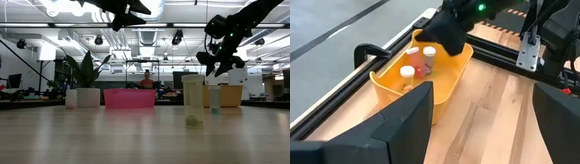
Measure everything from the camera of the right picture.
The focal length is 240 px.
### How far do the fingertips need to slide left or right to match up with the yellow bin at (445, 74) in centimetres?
Left by 5.2 cm

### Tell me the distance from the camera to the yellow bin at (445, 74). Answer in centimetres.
55.5 cm

